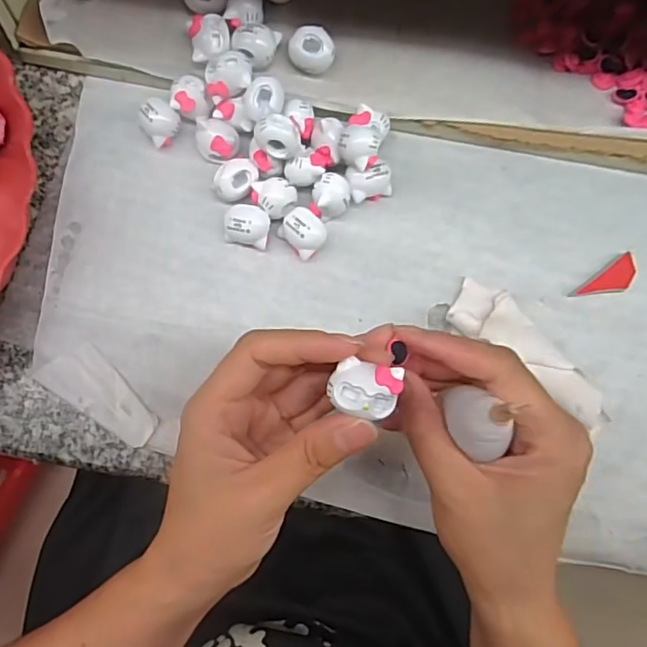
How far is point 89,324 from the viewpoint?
0.293 metres

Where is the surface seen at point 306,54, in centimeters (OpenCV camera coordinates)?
(-1.1, -14.8, 31.2)

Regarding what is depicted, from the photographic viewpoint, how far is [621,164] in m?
0.344

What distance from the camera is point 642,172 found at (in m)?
0.349

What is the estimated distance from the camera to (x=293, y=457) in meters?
0.209

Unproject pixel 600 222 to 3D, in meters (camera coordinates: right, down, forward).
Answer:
(0.153, -0.057, 0.343)

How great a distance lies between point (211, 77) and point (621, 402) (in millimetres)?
282

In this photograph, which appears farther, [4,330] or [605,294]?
[605,294]

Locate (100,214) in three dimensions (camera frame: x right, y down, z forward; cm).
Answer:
(-12.8, -6.2, 30.6)

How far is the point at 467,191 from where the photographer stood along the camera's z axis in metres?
0.338

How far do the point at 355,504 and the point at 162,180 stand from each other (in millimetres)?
209

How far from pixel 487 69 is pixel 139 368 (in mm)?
261

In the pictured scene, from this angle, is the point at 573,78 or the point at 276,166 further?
the point at 573,78

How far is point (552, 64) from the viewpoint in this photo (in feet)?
1.135

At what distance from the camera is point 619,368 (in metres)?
0.329

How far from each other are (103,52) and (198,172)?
0.292ft

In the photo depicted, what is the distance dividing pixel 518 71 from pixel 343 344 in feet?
0.753

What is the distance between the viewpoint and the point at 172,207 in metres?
0.313

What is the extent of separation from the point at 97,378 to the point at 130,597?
11.1 cm

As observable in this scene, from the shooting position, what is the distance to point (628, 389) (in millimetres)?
327

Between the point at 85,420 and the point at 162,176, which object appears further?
the point at 162,176
